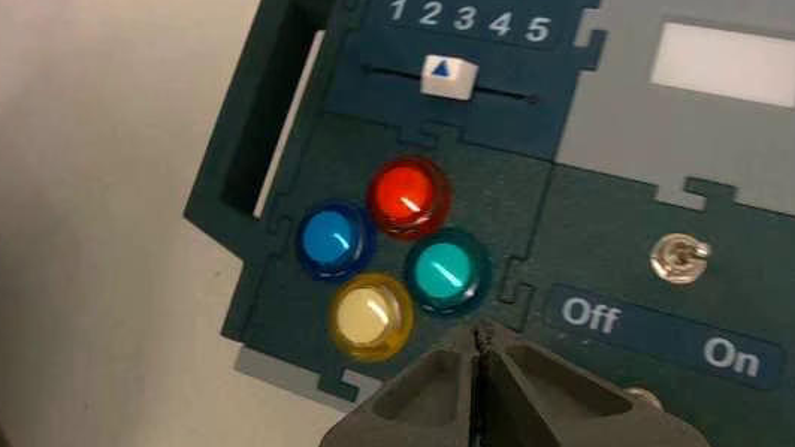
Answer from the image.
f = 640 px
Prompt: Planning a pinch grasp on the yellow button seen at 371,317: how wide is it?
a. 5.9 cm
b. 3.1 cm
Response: b. 3.1 cm

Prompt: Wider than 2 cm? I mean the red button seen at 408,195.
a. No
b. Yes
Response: b. Yes

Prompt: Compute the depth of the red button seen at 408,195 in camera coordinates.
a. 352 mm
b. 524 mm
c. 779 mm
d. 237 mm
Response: d. 237 mm

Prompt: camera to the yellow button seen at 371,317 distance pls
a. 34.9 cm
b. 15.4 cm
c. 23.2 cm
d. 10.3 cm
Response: c. 23.2 cm

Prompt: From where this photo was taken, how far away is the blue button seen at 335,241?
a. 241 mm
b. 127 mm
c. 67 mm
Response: a. 241 mm

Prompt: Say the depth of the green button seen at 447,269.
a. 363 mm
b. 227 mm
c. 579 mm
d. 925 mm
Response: b. 227 mm

